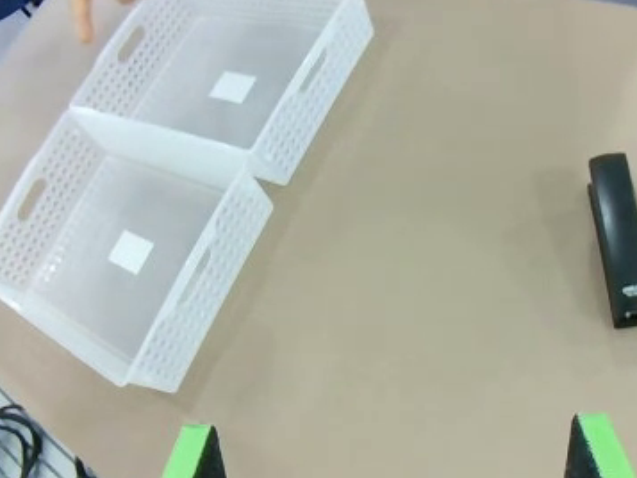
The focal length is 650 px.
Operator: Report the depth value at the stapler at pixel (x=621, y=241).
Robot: 15.8 in.
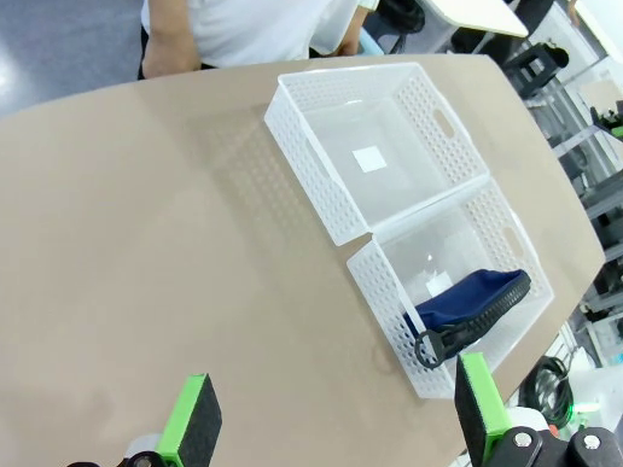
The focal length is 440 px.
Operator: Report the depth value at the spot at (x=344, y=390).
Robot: 18.1 in.
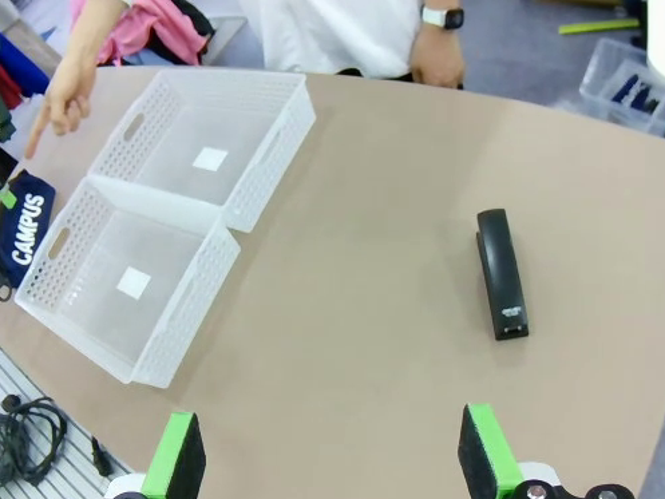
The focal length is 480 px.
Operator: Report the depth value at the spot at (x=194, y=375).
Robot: 20.7 in.
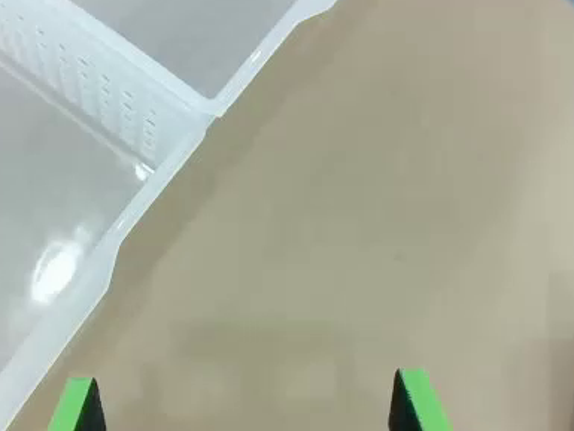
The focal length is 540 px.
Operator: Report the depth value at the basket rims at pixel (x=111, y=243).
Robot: 7.1 in.
